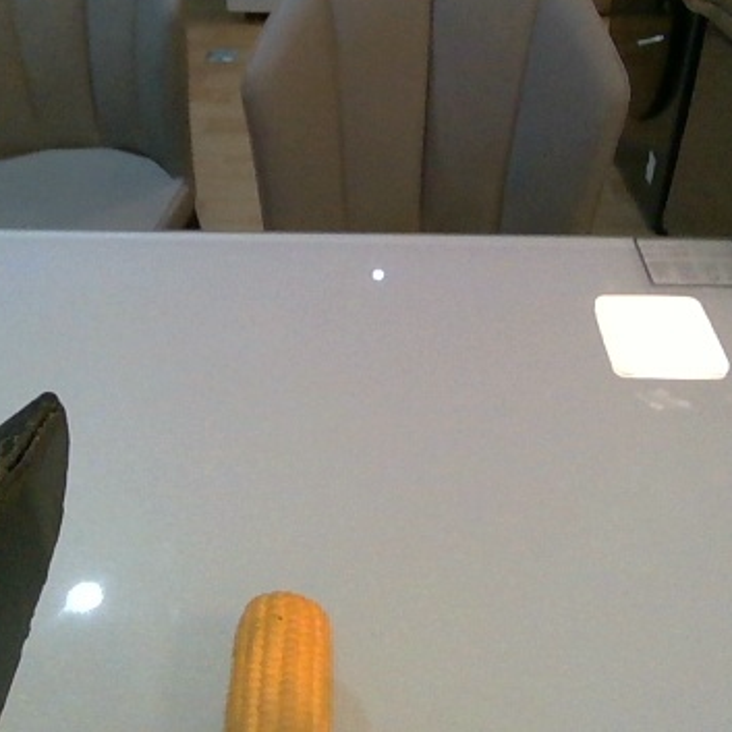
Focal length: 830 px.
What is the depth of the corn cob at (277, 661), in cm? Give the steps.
Physical size ≈ 4.6 cm
Endpoints: (233, 661), (332, 661)
Size in pixels = 332 − 233 = 99 px
Distance from the camera = focal length × physical size / size in pixels = 830 × 4.6 / 99 = 38.6 cm
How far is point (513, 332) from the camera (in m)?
0.67
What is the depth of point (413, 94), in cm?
102.6
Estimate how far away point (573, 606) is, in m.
0.46
